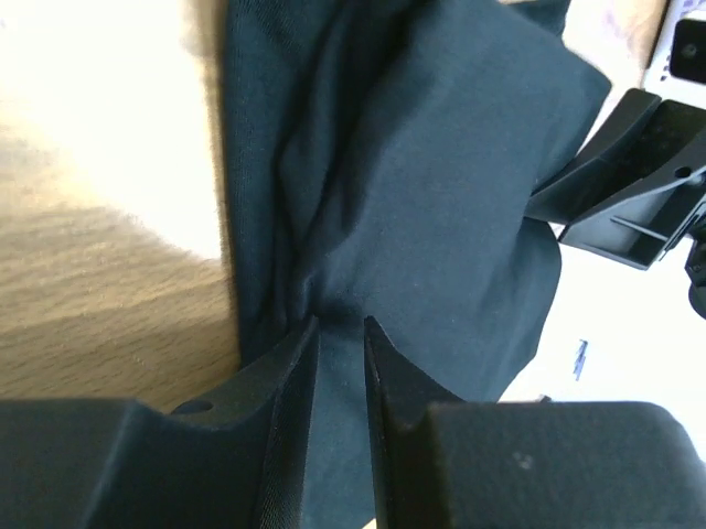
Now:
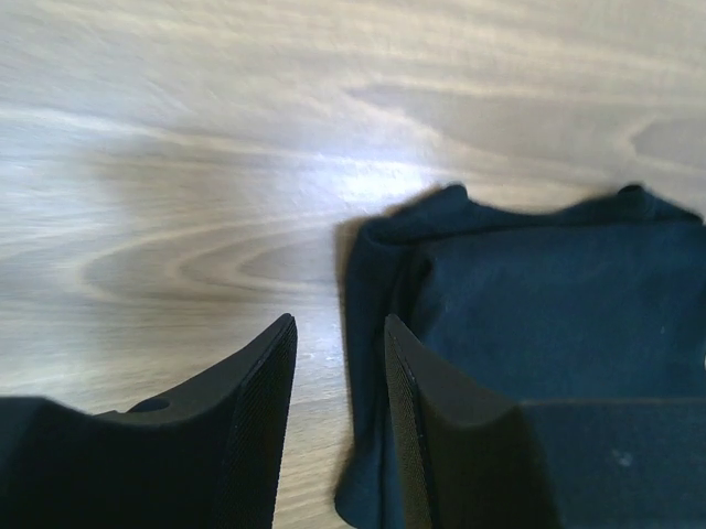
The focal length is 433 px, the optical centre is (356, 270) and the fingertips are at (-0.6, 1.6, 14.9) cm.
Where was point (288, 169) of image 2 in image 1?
out of view
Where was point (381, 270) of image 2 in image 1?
[295, 14]
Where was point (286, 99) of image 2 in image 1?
out of view
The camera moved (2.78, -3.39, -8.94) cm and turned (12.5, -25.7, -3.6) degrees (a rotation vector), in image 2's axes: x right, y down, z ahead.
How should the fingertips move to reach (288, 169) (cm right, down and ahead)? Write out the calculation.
Same point in image 1: out of view, so can't triangulate
Depth ~ 18.2 cm
Right of the camera = (x - centre x) * depth / focal length = (288 - 356) * 18.2 / 433 = -2.9 cm
Down from the camera = (y - centre y) * depth / focal length = (169 - 270) * 18.2 / 433 = -4.2 cm
Offset = (right, down, depth) - fingertips = (-2.9, -4.2, 18.2) - (-0.6, 1.6, 14.9) = (-2.3, -5.8, 3.3) cm
If I closed now, would that point be between the fingertips? no
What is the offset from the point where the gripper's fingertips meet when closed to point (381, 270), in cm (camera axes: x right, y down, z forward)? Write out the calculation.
Same point in image 1: (295, 14)
Lens distortion: small
Corrected for the turn = (295, 14) rotated by (-12.5, 25.7, 3.6) degrees = (504, 124)
Parallax in y = 124 - 270 = -146 px
Pixels from centre = 124 - 270 = -146 px
Depth = (focal length * move down - pixels from centre * move ahead) / parallax = (433 * (-3.39) - (-146) * (-8.94)) / (-146) = (-1467.87 - 1305.24) / (-146) = -2773.11 / (-146) = 19.0 cm
Right of the camera = (x - centre x) * depth / focal length = (381 - 356) * 19.0 / 433 = 1.1 cm
Down from the camera = (y - centre y) * depth / focal length = (270 - 270) * 19.0 / 433 = 0.0 cm
Offset = (right, down, depth) - fingertips = (1.1, 0.0, 19.0) - (-0.6, 1.6, 14.9) = (1.7, -1.6, 4.1) cm
If I closed now, would that point be between the fingertips? no
